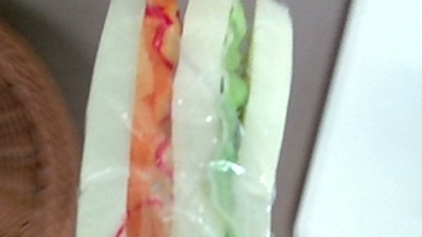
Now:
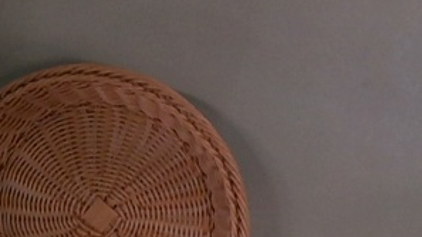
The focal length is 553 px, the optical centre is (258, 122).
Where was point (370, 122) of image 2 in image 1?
out of view
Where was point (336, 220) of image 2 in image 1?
hidden
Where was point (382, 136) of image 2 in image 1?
hidden
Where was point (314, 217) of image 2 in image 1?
hidden
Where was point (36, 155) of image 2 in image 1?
out of view
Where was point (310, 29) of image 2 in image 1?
out of view
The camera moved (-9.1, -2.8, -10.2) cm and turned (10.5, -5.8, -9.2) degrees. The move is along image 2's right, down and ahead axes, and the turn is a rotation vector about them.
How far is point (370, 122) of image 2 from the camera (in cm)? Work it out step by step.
Same point in image 1: out of view, so can't triangulate
Depth ≈ 54.1 cm
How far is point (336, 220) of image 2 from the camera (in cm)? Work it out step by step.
Same point in image 1: hidden, so can't triangulate
Depth ≈ 54.8 cm
